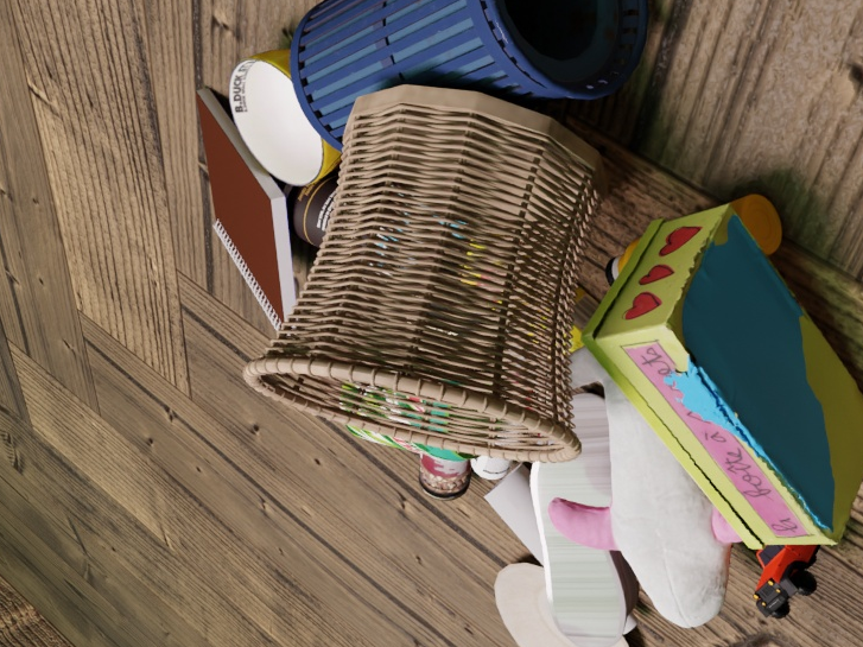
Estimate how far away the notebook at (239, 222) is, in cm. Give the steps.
Opposite edges: (198, 89), (278, 327)
Actual span ≈ 24.9 cm
Apparent span = √((278 − 198)² + (327 − 89)²) = 251 px
Focal length ≈ 1090 px
Distance = focal length × actual span / apparent span = 1090 × 24.9 / 251 = 108.1 cm
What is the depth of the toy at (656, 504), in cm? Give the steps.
Opposite edges: (571, 373), (729, 568)
Actual span ≈ 20.3 cm
Apparent span = √((729 − 571)² + (568 − 373)²) = 251 px
Distance = focal length × actual span / apparent span = 1090 × 20.3 / 251 = 88.2 cm
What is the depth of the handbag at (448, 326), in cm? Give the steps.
Opposite edges: (454, 263), (447, 367)
Actual span ≈ 9.6 cm
Apparent span = √((454 − 447)² + (367 − 263)²) = 104 px
Distance = focal length × actual span / apparent span = 1090 × 9.6 / 104 = 100.6 cm
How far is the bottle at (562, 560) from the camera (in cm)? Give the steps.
Opposite edges: (516, 469), (615, 642)
Actual span ≈ 19.9 cm
Apparent span = √((615 − 516)² + (642 − 469)²) = 199 px
Distance = focal length × actual span / apparent span = 1090 × 19.9 / 199 = 109.0 cm
